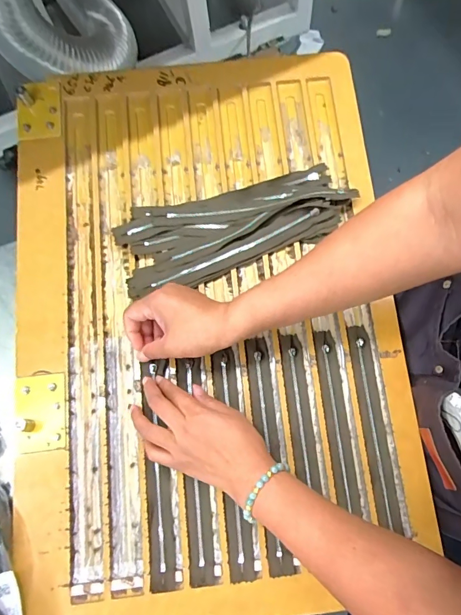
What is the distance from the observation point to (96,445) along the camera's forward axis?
430mm

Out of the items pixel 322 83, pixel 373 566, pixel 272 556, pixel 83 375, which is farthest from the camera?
pixel 322 83

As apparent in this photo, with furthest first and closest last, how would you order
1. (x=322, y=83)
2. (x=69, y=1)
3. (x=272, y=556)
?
1. (x=69, y=1)
2. (x=322, y=83)
3. (x=272, y=556)

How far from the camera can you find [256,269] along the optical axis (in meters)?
0.487

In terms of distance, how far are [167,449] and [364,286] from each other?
256mm

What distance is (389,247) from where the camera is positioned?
32.6 centimetres

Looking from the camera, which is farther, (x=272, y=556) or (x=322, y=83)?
(x=322, y=83)

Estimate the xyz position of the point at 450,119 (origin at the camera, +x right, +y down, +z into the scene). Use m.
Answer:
(0.781, -0.648, 1.379)

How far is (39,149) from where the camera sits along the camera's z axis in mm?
576

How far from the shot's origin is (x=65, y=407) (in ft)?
1.472

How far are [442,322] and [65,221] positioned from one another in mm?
476

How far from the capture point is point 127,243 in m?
0.512

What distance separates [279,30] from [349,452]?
1.351m

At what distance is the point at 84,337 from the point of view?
481 mm

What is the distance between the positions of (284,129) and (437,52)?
1294 millimetres

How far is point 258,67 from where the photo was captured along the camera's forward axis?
1.927 feet

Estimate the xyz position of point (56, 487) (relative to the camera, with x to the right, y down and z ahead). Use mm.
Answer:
(-188, 199, 414)

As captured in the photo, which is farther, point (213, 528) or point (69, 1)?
point (69, 1)

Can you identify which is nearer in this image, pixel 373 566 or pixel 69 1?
pixel 373 566

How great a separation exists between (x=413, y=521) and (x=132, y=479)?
312 millimetres

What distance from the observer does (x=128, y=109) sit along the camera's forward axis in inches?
23.27

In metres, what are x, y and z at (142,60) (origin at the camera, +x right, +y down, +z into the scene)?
(-0.225, -0.647, 1.190)

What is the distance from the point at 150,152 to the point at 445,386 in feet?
1.554
